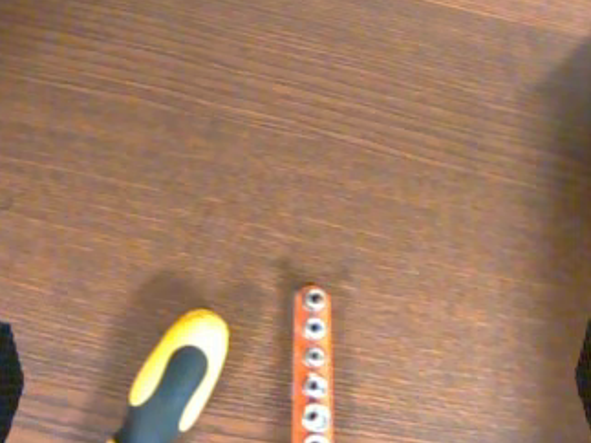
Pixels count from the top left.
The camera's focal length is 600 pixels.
**Question:** How do I get my jaws over to the screwdriver at <178, 376>? Need all three directions.
**Answer:** left: 0.052 meters, down: 0.124 meters, forward: 0.107 meters

